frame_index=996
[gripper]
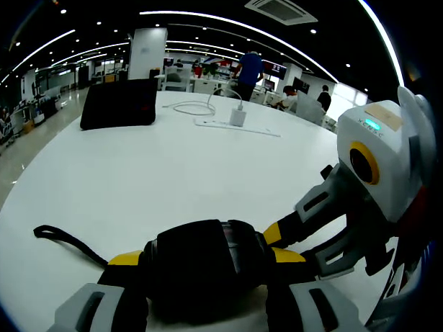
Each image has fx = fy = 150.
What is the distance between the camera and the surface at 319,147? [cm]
57.9 cm.

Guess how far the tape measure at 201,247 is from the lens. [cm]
6.5 cm.

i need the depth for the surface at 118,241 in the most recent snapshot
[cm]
12.1 cm.

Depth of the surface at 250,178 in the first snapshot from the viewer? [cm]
26.4 cm.

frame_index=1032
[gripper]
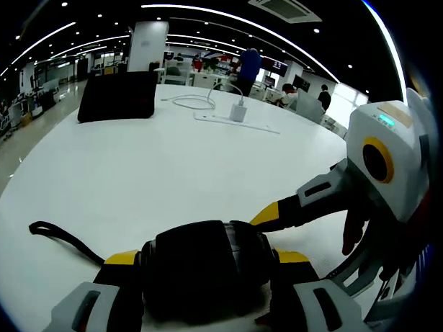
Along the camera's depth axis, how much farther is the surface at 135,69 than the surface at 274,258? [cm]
365.7 cm.

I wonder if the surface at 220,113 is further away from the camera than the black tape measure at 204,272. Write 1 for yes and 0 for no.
1

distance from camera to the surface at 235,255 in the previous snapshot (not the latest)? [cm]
6.5 cm.

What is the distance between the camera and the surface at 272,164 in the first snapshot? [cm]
32.6 cm.

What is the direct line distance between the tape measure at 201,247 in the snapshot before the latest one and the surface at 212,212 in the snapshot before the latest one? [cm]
12.3 cm.

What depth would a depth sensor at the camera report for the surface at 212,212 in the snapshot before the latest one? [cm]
18.6 cm.

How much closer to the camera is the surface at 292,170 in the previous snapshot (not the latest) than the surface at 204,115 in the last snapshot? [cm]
11.5 cm.

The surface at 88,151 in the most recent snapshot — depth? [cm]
20.2 cm.

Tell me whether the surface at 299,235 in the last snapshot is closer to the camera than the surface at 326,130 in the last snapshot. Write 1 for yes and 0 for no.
1

